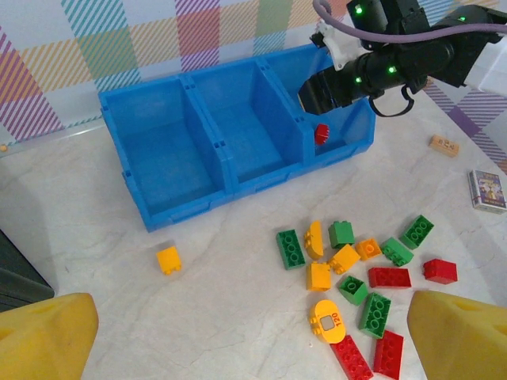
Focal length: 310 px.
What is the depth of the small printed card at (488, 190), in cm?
67.2
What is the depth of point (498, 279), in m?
0.571
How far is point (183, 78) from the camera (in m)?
0.559
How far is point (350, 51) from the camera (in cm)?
46.6
